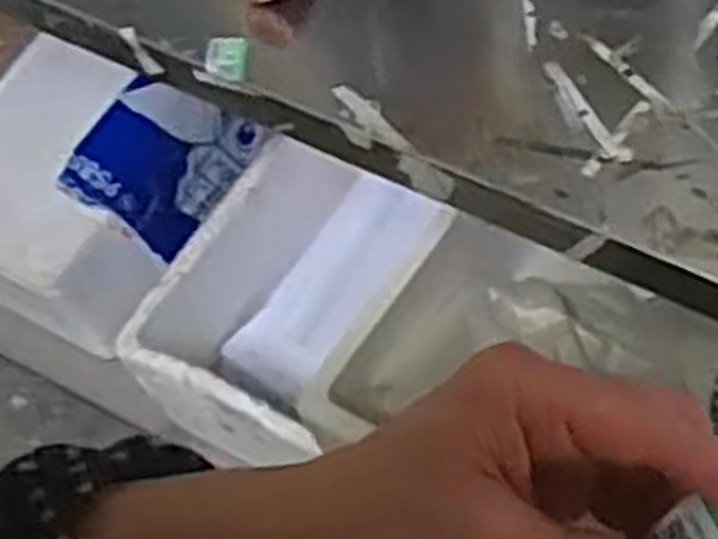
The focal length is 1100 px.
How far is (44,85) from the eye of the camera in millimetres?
1348

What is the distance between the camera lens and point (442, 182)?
471 millimetres

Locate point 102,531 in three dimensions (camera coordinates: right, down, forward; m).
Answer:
(-0.074, 0.078, 0.348)

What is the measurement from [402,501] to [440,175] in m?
0.20

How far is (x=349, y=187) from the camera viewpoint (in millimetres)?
1390

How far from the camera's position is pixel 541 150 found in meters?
0.46

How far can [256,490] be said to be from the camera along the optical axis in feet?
1.11

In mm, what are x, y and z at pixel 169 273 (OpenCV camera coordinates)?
(-199, 6, 1278)

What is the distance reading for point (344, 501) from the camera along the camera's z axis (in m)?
0.32

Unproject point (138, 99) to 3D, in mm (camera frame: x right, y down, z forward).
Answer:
(-230, -183, 1283)

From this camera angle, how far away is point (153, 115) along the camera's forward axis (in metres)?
1.30

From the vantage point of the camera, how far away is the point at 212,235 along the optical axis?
4.285 ft

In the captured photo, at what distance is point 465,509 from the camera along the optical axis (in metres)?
0.28
